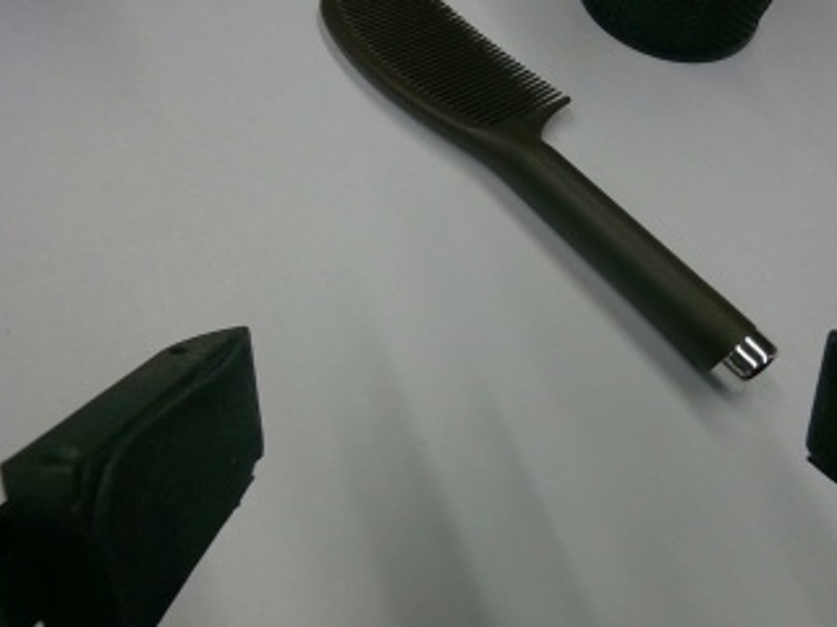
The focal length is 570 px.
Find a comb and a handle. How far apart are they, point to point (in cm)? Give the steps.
Comb: pixel (430, 61), depth ≈ 21.3 cm
Handle: pixel (683, 306), depth ≈ 16.5 cm
Gap in the image plane ≈ 12.2 cm
Depth gap = 21.3 - 16.5 = 4.8 cm
Straight-line distance = √(gap in the image plane² + depth gap²) = √(12.2² + 4.8²) = 13.1 cm
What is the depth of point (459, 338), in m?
0.17
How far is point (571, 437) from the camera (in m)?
0.16
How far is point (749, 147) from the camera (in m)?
0.22
